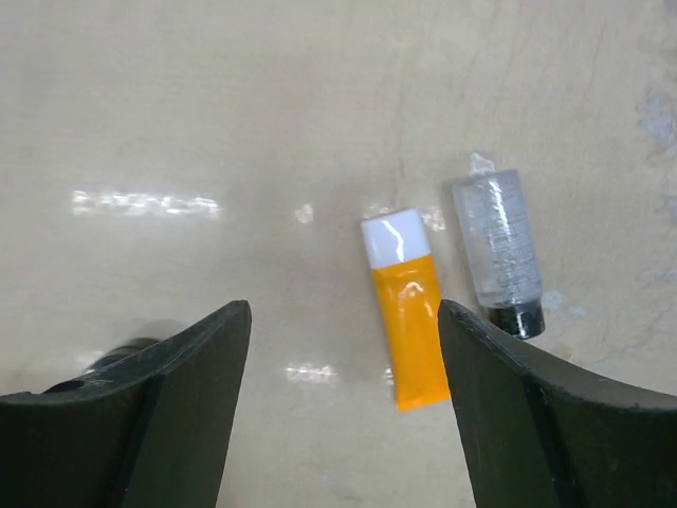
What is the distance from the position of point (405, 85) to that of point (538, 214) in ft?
0.355

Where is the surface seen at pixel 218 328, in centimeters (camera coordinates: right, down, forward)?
(-3.5, 1.9, 11.3)

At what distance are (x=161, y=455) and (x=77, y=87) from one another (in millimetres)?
229

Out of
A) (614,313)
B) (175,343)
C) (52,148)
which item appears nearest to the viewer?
(175,343)

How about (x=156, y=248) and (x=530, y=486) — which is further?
(x=156, y=248)

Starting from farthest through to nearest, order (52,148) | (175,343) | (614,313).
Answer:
(614,313), (52,148), (175,343)

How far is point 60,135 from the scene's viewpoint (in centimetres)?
23.0

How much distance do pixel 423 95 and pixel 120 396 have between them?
0.219 meters

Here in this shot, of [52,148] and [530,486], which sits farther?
[52,148]

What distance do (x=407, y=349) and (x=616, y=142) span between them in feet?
0.565

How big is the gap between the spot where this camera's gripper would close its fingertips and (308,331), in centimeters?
10.4

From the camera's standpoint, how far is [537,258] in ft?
0.813

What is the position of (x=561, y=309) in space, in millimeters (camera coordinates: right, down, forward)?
(130, 30, 252)

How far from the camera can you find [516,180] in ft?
0.716

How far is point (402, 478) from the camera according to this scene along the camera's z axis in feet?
0.858

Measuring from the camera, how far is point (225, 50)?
228 mm

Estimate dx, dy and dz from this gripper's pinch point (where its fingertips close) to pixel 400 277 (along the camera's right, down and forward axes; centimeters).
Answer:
(3.0, -0.9, 7.7)

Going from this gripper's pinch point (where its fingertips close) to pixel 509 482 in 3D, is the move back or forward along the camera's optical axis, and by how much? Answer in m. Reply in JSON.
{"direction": "back", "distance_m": 0.064}

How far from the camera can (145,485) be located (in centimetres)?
7.4

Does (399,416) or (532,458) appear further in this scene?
(399,416)

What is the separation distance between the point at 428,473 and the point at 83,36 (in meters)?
0.326

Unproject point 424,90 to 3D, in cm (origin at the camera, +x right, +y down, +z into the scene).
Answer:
(4.4, -9.6, 23.4)

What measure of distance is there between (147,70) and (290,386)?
19.8 cm

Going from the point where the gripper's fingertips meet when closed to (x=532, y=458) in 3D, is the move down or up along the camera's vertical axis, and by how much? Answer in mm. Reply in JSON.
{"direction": "down", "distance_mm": 18}

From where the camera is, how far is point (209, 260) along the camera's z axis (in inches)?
9.50

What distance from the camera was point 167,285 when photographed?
242 millimetres

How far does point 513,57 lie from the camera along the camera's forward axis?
0.234 m
